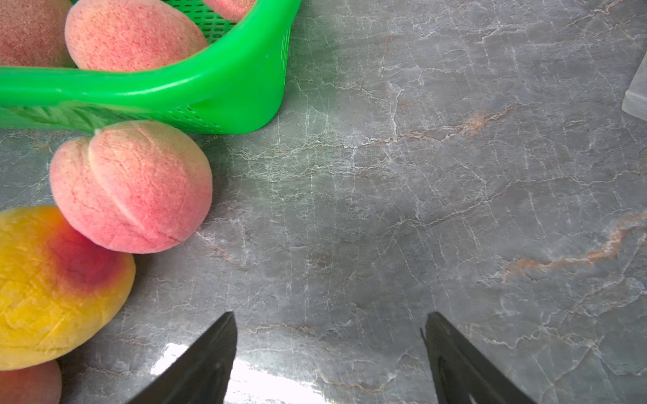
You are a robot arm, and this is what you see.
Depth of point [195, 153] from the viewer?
0.141 m

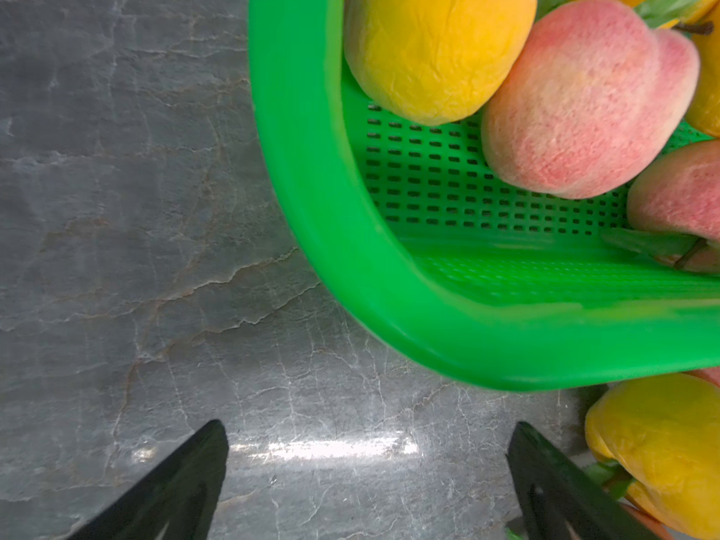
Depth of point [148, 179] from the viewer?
0.128 m

